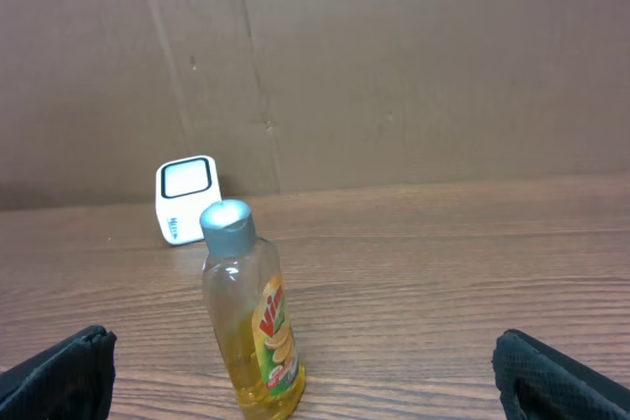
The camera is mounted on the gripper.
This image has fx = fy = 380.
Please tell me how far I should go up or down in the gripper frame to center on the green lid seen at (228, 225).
0.027 m down
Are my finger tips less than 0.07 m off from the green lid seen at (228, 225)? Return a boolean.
false
